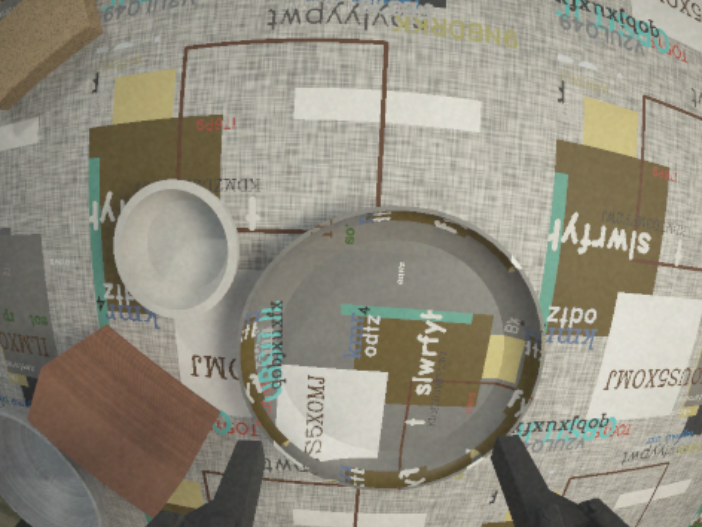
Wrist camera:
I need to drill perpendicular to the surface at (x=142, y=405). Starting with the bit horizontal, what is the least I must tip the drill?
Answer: 0 degrees
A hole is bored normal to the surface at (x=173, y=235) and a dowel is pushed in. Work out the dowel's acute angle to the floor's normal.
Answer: 0 degrees
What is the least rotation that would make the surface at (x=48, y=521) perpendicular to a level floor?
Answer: 19 degrees
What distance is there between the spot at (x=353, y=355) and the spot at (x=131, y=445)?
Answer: 11.8 centimetres
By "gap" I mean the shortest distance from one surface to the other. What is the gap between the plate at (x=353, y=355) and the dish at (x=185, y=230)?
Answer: 1.0 centimetres
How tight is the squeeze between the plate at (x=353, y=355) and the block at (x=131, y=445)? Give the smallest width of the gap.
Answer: 2.6 centimetres
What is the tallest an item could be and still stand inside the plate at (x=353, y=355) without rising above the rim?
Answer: 1.6 centimetres
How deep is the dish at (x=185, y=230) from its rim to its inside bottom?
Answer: 1.7 centimetres
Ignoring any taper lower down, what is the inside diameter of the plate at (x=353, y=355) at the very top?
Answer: 15.0 centimetres
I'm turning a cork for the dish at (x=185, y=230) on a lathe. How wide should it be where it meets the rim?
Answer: 5.7 centimetres
